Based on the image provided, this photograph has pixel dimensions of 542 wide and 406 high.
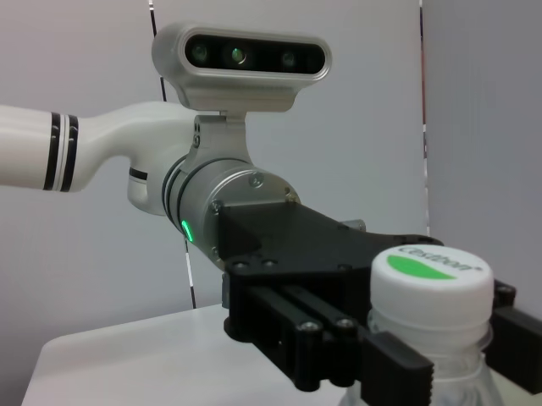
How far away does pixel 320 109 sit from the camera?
0.793 m

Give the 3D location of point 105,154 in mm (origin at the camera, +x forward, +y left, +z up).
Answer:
(357, 118, 35)

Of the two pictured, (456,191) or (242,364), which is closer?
(242,364)

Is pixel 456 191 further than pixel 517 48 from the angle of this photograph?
Yes

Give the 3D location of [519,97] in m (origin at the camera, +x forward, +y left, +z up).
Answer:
(0.618, -0.290, 0.127)

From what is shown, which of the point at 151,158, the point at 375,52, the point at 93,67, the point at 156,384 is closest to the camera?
the point at 151,158

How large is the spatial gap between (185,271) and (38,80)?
0.339 meters

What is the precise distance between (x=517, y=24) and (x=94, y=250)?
632mm

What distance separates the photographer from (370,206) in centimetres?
84.7

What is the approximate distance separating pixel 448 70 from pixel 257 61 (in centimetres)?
57.8

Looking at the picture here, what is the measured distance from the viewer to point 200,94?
260 mm

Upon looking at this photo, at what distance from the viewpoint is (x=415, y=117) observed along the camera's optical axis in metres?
0.832

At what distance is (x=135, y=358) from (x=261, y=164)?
0.329m

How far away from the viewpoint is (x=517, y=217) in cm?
65.4

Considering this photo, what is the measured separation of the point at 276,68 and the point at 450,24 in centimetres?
56.5

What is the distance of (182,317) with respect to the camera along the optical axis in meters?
0.764

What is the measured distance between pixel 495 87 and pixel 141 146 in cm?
49.0

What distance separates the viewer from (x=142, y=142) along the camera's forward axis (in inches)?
13.97

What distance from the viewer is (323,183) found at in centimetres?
81.9

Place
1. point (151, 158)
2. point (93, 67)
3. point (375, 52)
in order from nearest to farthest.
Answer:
point (151, 158) → point (93, 67) → point (375, 52)

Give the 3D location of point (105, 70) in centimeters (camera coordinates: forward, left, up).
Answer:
(71.0, 23.5, 18.4)

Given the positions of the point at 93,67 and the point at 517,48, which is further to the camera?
the point at 93,67

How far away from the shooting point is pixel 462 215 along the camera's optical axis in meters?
0.770
